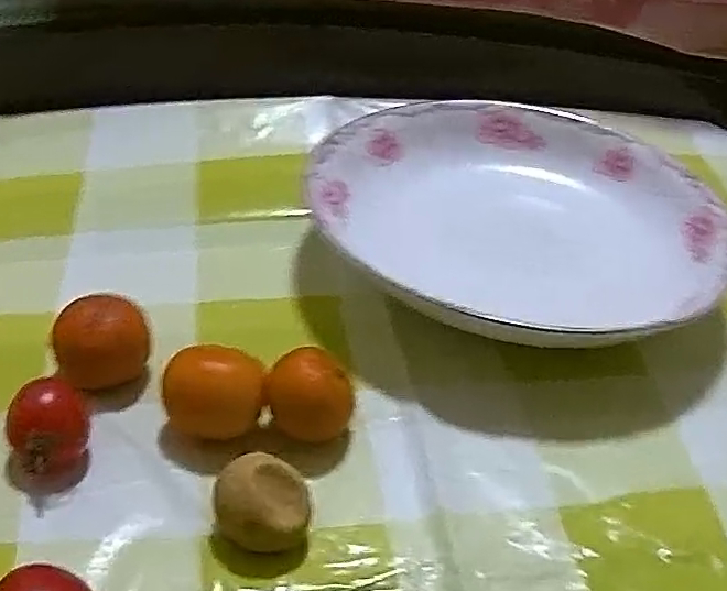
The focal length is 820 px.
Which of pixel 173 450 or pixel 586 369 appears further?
pixel 586 369

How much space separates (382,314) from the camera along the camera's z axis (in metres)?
0.311

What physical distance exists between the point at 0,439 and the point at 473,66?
32.3 cm

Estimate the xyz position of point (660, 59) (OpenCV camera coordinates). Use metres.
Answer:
(0.175, -0.147, 0.453)

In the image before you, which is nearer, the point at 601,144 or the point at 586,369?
the point at 586,369

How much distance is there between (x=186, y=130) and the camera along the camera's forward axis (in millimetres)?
417

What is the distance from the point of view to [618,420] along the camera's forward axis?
273 mm

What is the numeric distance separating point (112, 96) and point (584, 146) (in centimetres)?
25.5

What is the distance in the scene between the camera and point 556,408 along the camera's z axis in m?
0.277

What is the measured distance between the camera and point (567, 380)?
28.8 centimetres

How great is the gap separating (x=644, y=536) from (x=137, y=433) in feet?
0.541

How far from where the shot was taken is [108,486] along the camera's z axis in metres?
0.236

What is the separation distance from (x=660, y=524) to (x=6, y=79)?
0.406m

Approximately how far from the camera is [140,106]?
1.419ft

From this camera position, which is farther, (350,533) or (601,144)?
(601,144)

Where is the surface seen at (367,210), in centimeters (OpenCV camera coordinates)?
(0.2, -3.6, 34.8)

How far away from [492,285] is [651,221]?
9.3cm

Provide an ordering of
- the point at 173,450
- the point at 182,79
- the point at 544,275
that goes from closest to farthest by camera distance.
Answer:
the point at 173,450 < the point at 544,275 < the point at 182,79

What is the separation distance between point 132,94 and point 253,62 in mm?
70

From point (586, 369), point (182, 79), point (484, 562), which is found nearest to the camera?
point (484, 562)

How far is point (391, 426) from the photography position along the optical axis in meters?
0.265

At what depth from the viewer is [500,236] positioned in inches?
13.76

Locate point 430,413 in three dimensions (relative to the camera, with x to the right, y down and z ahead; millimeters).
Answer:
(22, 39, 271)
